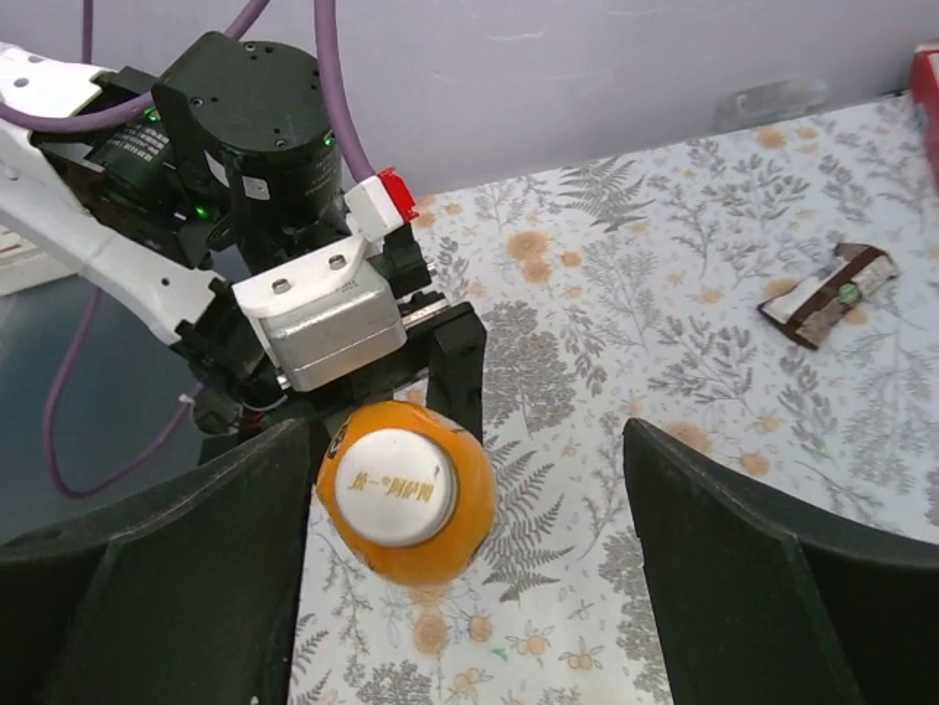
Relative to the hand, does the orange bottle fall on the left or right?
Left
